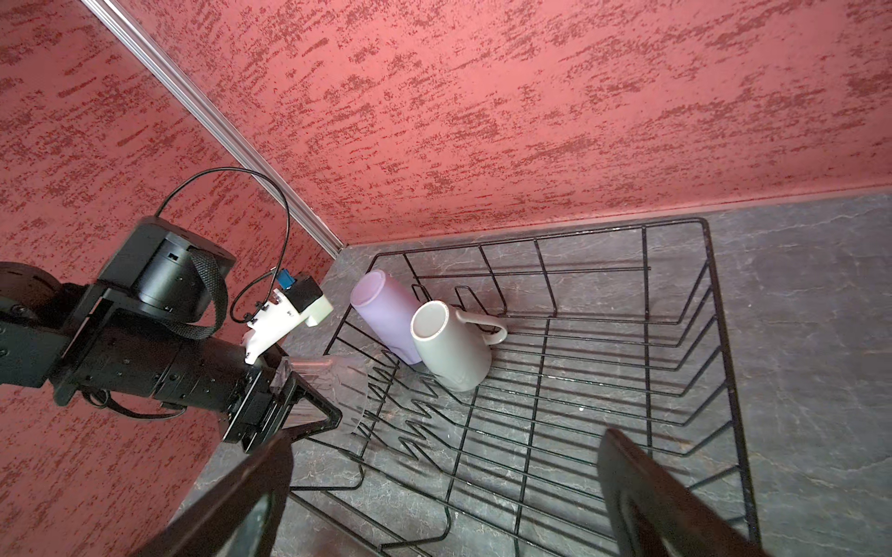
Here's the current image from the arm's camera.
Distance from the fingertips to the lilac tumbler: 32.5 centimetres.
